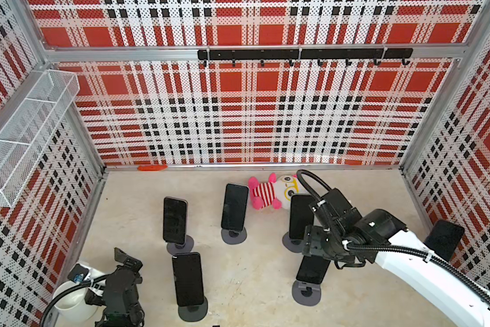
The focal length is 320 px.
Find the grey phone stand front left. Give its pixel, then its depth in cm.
(197, 312), 88.2 cm
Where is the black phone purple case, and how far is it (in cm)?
(189, 287), 82.7 cm
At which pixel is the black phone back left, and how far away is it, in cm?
(175, 209), 90.5 cm
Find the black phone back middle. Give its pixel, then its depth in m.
(234, 214), 0.963 m
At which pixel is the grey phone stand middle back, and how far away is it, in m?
(233, 237), 1.030 m
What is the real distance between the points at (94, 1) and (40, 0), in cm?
13.5
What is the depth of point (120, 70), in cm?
97.2
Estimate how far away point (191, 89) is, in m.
1.029
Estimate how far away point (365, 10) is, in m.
0.843
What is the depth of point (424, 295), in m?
0.490
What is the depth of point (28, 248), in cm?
86.3
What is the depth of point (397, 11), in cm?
84.6
